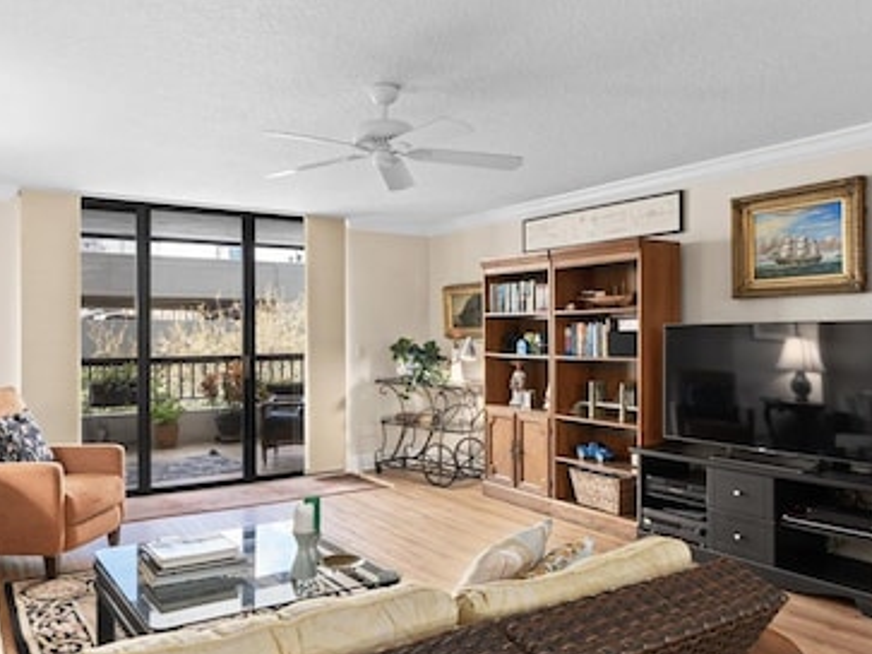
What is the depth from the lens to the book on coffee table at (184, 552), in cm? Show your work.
Edges: (141, 557), (241, 547)
Actual span across the view: about 38.1 cm
Apparent span = sqrt((241 - 141)^2 + (557 - 547)^2) = 100 px
Focal length: about 750 px
Depth = focal length * actual span / apparent span = 750 * 38.1 / 100 = 285.8 cm
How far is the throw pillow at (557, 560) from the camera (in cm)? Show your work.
Edges: (521, 578), (594, 551)
Actual span across the view: about 18.6 cm
Apparent span = sqrt((594 - 521)^2 + (578 - 551)^2) = 78 px
Depth = focal length * actual span / apparent span = 750 * 18.6 / 78 = 178.8 cm
